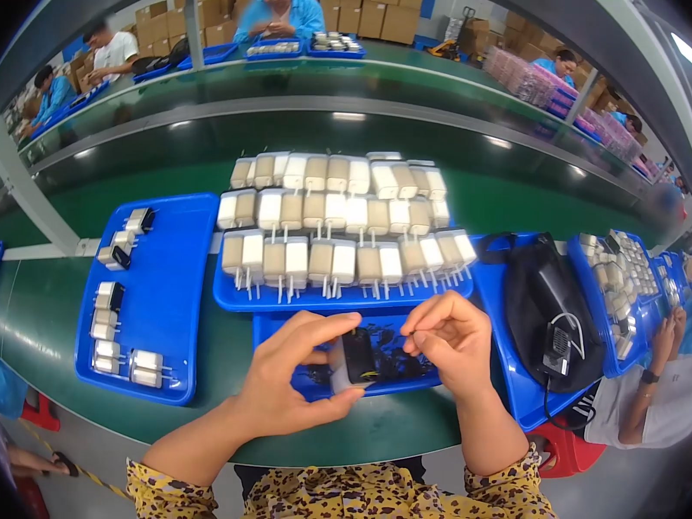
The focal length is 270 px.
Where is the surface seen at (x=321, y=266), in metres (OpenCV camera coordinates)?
(-0.025, 0.007, 0.268)

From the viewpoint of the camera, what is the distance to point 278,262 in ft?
0.878

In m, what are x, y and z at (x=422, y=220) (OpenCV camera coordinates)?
(0.083, -0.043, 0.282)

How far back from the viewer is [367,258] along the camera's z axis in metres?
0.283

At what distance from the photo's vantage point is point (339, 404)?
0.598 feet

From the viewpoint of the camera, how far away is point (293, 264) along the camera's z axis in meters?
0.268

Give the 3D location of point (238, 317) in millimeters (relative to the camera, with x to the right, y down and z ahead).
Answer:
(-144, 76, 327)

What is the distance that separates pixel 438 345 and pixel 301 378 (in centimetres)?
18.1

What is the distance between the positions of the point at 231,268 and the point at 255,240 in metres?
0.040

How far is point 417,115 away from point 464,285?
155.6cm

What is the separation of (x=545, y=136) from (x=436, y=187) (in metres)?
1.712

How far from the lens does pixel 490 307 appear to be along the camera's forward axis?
0.349 metres

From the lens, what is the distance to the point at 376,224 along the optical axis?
28.3cm

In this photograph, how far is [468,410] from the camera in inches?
8.89

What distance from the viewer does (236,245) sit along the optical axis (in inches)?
10.67

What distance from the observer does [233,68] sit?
881 millimetres
